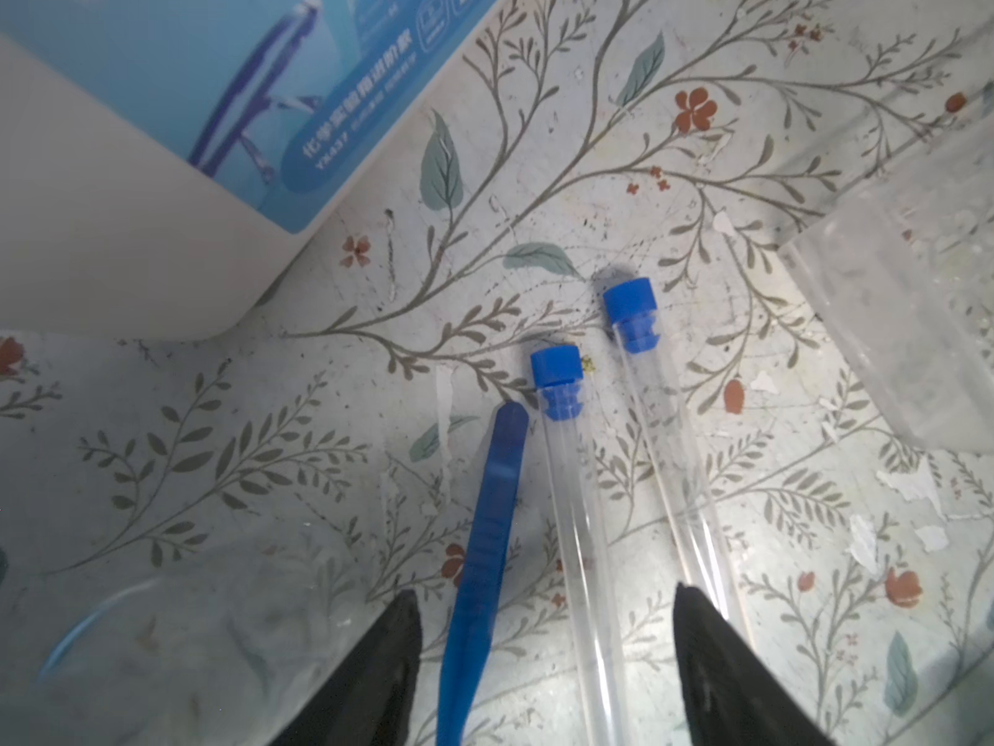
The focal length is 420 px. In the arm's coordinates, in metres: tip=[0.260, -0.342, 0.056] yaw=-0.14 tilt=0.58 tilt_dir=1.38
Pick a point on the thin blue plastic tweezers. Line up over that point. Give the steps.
Thin blue plastic tweezers: at (478, 599)
Spot straight below the gripper: (539, 557)
Offset right in the picture ≈ -0.017 m
Offset up in the picture ≈ -0.005 m
Picture right, in the arm's axes = (cos(yaw), sin(yaw)) = (cos(-0.14), sin(-0.14)) = (0.990, -0.140)
Picture up, in the arm's axes = (-sin(yaw), cos(yaw)) = (0.140, 0.990)
Move = offset right × picture right + offset up × picture up = -0.017 × (0.990, -0.140) + (-0.005) × (0.140, 0.990) = (-0.018, -0.003) m
Target = tip + move = (0.260, -0.342) + (-0.018, -0.003) = (0.242, -0.345) m
Distance to move = √((-0.018)² + (-0.003)²) = 0.018 m
Lined up before the move (within 0.02 m)? 0.018 < 0.02, so yes
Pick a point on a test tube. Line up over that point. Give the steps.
Test tube: at (556, 363)
Spot straight below the gripper: (539, 557)
Offset right in the picture ≈ 0.005 m
Offset up in the picture ≈ 0.057 m
Picture right, in the arm's axes = (cos(yaw), sin(yaw)) = (cos(-0.14), sin(-0.14)) = (0.990, -0.140)
Picture up, in the arm's axes = (-sin(yaw), cos(yaw)) = (0.140, 0.990)
Move = offset right × picture right + offset up × picture up = 0.005 × (0.990, -0.140) + 0.057 × (0.140, 0.990) = (0.013, 0.056) m
Target = tip + move = (0.260, -0.342) + (0.013, 0.056) = (0.273, -0.286) m
Distance to move = √(0.013² + 0.056²) = 0.057 m
Lined up before the move (within 0.02 m)? 0.057 ≥ 0.02, so no
